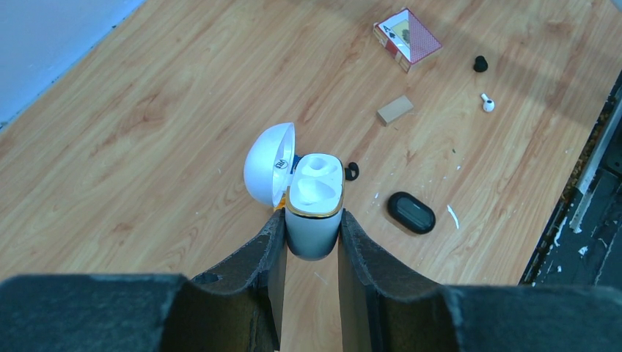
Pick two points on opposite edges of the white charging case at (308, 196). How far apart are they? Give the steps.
Physical span ≈ 5.0 cm
Edges: (262, 133), (337, 235)
Span in the image = √((337 − 262)² + (235 − 133)²) = 127 px
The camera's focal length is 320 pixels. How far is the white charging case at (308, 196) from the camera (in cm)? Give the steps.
Distance = focal length × physical span / span in the image = 320 × 5.0 / 127 = 12.6 cm
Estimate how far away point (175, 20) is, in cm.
51.5
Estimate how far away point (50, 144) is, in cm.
44.9
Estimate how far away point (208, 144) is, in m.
0.45
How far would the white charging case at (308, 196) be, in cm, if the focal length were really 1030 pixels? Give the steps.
Distance = focal length × physical span / span in the image = 1030 × 5.0 / 127 = 40.6 cm
